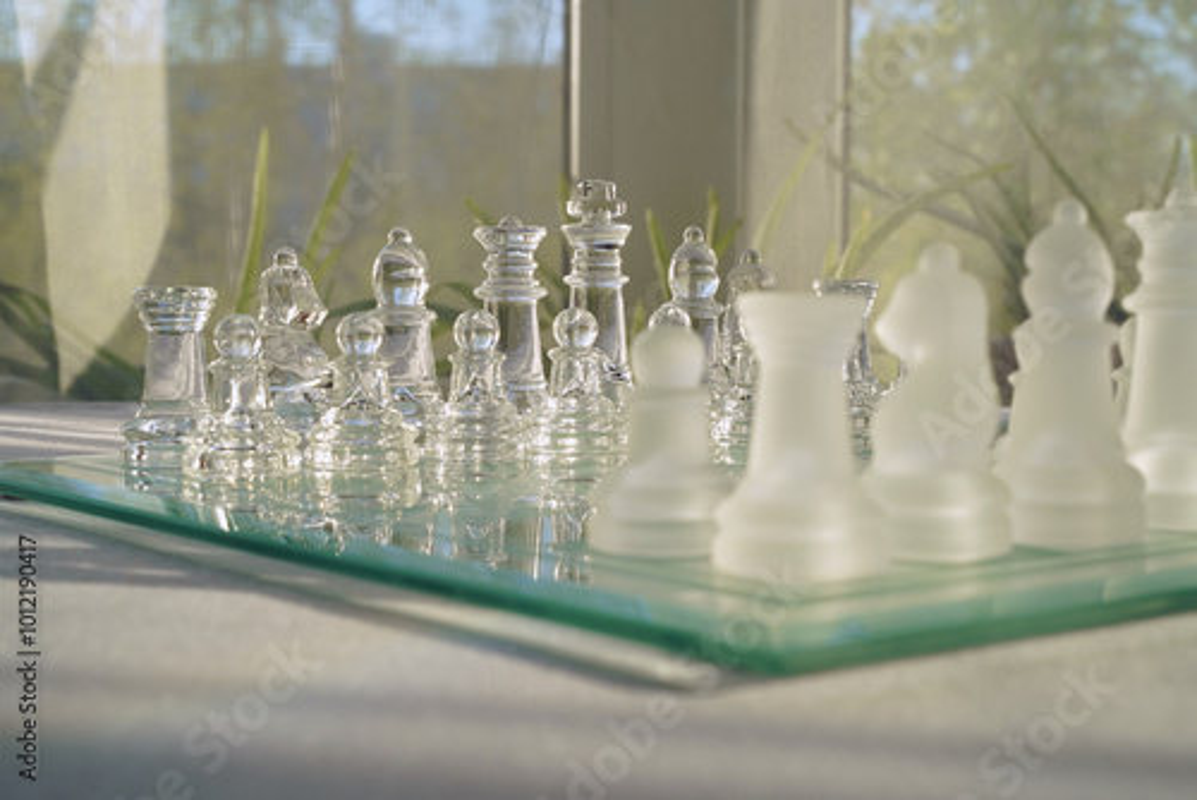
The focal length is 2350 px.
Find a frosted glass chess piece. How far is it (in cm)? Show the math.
Location: (1068, 401)
Endpoints: (1061, 202), (1071, 549)
Apparent size = √((1071 − 1061)² + (549 − 202)²) = 347 px
Real size ≈ 4.9 cm
Depth = focal length × real size / apparent size = 2350 × 4.9 / 347 = 33.2 cm
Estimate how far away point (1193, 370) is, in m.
0.349
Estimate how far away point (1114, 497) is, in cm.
32.7
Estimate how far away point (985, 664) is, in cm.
27.8
